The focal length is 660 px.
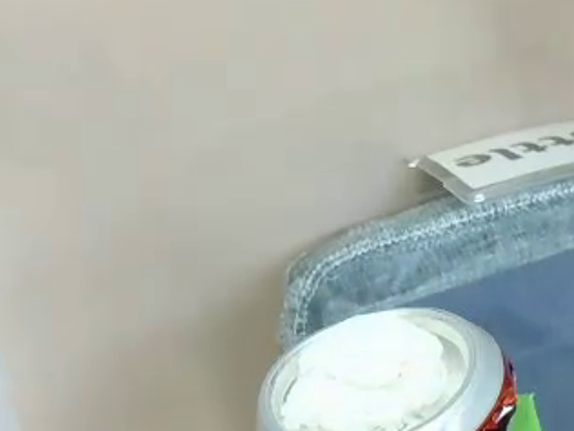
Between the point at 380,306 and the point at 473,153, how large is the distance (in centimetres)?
8.3

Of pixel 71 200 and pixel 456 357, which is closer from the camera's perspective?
pixel 456 357

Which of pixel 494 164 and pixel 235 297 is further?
pixel 235 297

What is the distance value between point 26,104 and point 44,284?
9.0 centimetres

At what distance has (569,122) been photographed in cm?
32.0

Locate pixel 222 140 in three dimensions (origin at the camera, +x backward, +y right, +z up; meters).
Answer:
(-0.316, -0.031, 0.036)

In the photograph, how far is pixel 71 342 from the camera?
1.016 feet

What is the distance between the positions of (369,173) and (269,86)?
0.212 ft

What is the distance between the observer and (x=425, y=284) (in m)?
0.307

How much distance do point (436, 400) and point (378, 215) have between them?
0.672ft

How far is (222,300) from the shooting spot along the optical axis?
12.33 inches

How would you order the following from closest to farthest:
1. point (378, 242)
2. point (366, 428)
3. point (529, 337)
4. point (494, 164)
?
point (366, 428)
point (378, 242)
point (494, 164)
point (529, 337)

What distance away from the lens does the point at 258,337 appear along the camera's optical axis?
31.3 centimetres

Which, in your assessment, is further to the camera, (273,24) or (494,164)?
(273,24)

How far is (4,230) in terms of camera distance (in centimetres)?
31.0

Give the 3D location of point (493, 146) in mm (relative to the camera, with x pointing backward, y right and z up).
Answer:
(-302, 97, 34)

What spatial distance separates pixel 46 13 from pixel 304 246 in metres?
0.179

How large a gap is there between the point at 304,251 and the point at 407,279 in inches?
2.01

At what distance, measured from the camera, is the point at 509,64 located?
0.323 m

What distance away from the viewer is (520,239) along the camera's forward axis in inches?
12.19

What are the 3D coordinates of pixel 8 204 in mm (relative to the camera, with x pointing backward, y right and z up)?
(-311, -140, 7)

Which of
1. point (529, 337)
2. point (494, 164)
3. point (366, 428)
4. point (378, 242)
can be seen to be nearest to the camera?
point (366, 428)

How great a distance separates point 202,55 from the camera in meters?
0.318
